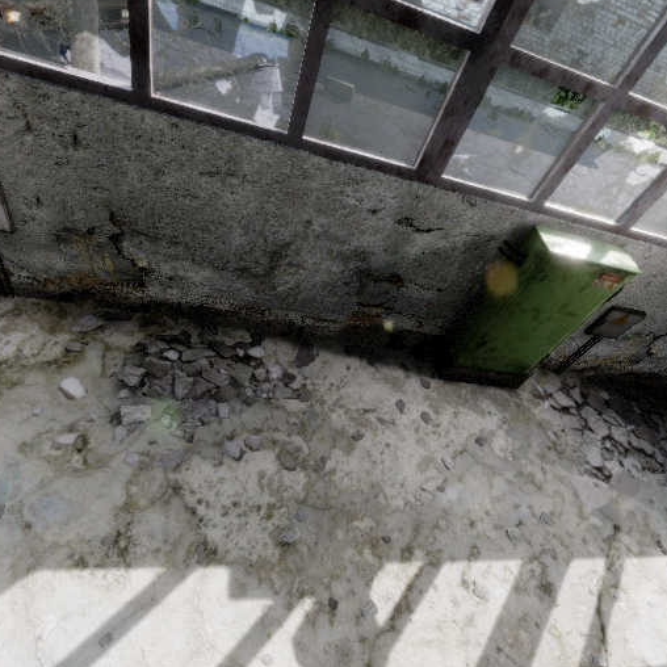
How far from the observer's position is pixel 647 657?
448 centimetres

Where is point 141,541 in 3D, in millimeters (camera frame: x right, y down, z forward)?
(-1764, 1917, 3833)

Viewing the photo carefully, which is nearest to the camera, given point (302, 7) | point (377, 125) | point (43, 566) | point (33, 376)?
point (43, 566)

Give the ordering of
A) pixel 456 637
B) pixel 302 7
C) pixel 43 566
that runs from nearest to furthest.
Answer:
pixel 43 566
pixel 456 637
pixel 302 7

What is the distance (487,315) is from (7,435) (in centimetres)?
549

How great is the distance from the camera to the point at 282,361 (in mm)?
5651

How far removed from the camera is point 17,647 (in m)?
3.15

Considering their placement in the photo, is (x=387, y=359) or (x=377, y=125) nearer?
(x=387, y=359)

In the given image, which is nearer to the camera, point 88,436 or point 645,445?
point 88,436

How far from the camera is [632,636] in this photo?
181 inches

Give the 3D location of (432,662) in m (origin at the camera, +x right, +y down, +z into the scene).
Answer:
(0.94, 3.11, 3.87)

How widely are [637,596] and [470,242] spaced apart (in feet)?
15.5

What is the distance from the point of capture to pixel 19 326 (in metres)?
4.87

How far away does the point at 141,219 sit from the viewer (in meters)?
4.46

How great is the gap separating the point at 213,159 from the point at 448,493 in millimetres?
4537

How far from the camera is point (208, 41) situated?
41.2 ft

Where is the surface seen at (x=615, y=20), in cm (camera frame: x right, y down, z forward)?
(1581, -1752, 2384)

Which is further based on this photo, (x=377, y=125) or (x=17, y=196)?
(x=377, y=125)

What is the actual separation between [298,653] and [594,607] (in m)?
3.48

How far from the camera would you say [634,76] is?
149 inches

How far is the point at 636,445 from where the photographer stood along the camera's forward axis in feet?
21.5

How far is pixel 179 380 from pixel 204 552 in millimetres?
1860

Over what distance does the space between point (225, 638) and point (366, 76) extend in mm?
16378
